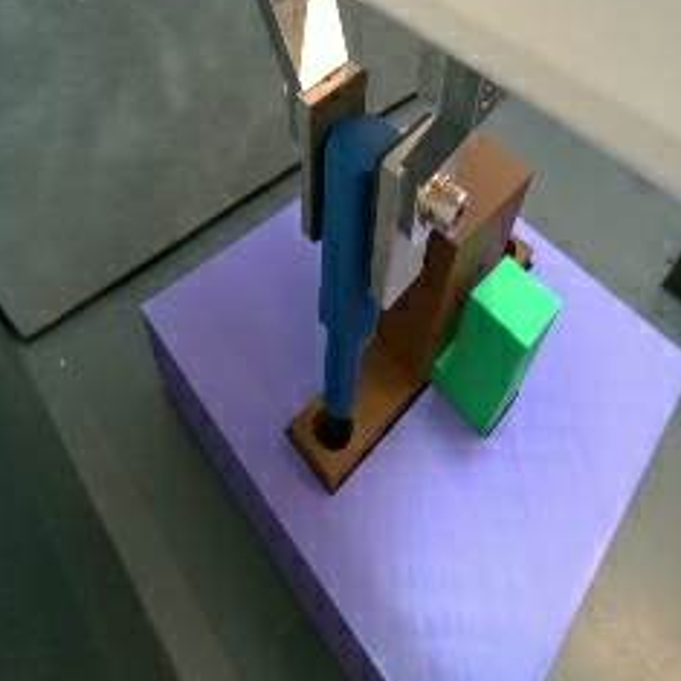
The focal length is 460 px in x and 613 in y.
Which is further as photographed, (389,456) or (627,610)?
(627,610)

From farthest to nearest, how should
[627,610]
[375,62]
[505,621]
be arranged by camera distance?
[375,62]
[627,610]
[505,621]

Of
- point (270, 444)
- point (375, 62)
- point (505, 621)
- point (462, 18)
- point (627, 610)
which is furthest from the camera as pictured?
point (375, 62)

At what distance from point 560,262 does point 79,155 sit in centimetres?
32.9

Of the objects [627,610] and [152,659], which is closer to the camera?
[152,659]

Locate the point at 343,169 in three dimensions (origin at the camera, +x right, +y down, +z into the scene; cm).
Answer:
(0.1, -3.3, 11.8)

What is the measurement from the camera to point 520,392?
0.808 feet

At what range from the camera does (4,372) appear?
24.8 centimetres

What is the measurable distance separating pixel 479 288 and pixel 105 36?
0.287m

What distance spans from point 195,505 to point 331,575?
0.330ft

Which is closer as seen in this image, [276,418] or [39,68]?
[276,418]

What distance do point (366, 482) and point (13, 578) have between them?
13.8 centimetres

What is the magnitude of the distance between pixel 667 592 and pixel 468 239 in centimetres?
20.4

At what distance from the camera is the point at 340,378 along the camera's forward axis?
171 mm

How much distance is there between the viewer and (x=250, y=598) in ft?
0.767

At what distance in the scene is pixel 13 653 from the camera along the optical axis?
129 mm

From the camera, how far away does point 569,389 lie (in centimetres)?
25.0

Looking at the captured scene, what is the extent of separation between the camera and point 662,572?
26.2cm

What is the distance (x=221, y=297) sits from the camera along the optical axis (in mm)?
258

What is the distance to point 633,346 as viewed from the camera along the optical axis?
0.270 meters

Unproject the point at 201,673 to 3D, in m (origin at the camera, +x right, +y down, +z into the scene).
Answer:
(-0.067, 0.120, 0.215)

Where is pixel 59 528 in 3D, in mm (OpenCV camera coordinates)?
(-125, 63, 197)

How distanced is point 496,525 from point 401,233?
0.136 meters
